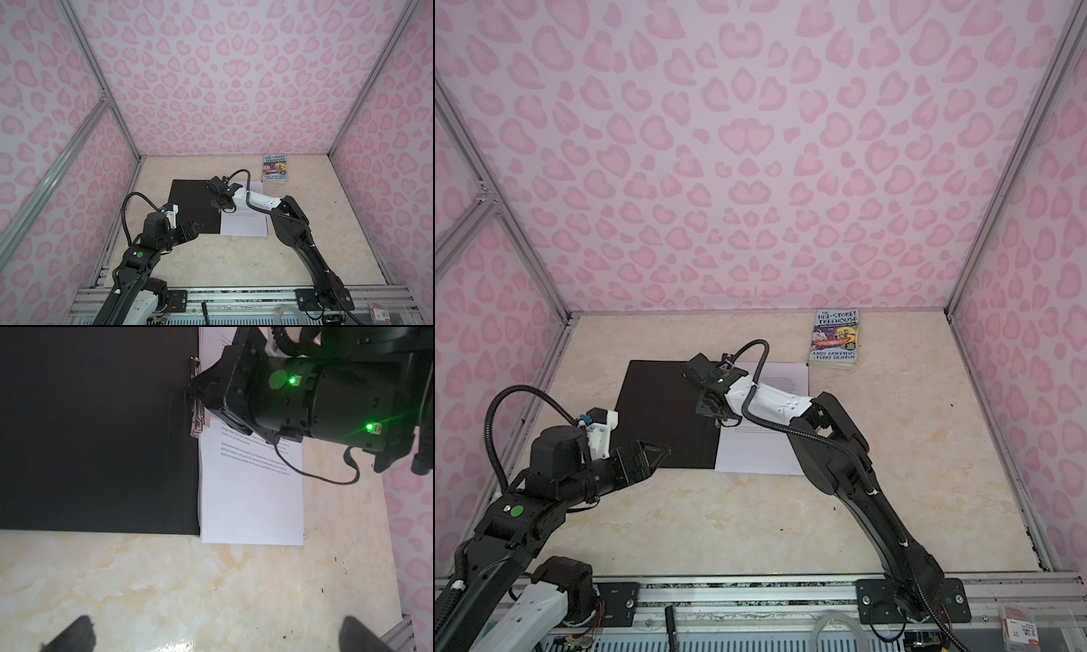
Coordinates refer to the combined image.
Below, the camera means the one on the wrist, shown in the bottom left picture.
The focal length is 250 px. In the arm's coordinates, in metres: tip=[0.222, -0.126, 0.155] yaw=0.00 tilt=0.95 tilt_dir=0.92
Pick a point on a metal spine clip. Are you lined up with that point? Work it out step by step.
Metal spine clip: pixel (196, 416)
Going straight down, the gripper lands at: (91, 591)
Error right in the picture ≈ 0.094 m
Error up in the picture ≈ 0.171 m
Picture right, in the arm's axes = (cos(yaw), sin(yaw)) = (cos(0.00), sin(0.00)) = (1.000, 0.000)
Picture up, in the arm's axes = (-sin(yaw), cos(yaw)) = (0.000, 1.000)
Move = error right × picture right + error up × picture up = 0.094 × (1.000, 0.000) + 0.171 × (0.000, 1.000) = (0.094, 0.171) m
New position = tip + move = (0.222, -0.126) + (0.094, 0.171) = (0.316, 0.045) m
Distance to move = √(0.094² + 0.171²) = 0.195 m
Lined up (within 0.02 m)? 0.195 ≥ 0.02, so no
